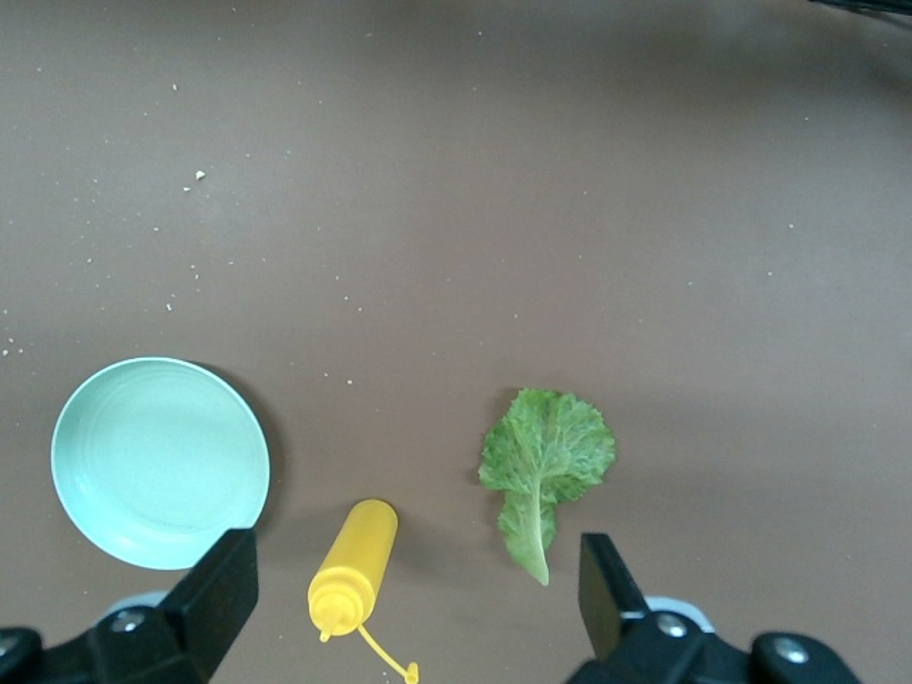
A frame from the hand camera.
Sorting the yellow squeeze bottle @ (346, 583) and the leaf @ (549, 449) by pixel row counted from the top, smallest first, which ends up first in the list: the yellow squeeze bottle @ (346, 583) or the leaf @ (549, 449)?
The leaf.
Hauling the leaf @ (549, 449) over to the yellow squeeze bottle @ (346, 583), which side of the leaf @ (549, 449) is the trailing side, right or left?
Right.
Someone sharing the camera's viewpoint is told to glance toward the mint-green plate @ (160, 455). With 12 o'clock straight ahead, should they glance nearer 3 o'clock or 9 o'clock?
9 o'clock.
Turn the image upside down: which of the leaf @ (549, 449) or the yellow squeeze bottle @ (346, 583) would now appear higher?
The yellow squeeze bottle.
Which way would you flick the yellow squeeze bottle @ (346, 583), right or left from the camera's view, to shrink its gap to the leaf @ (549, 449)?
Right.
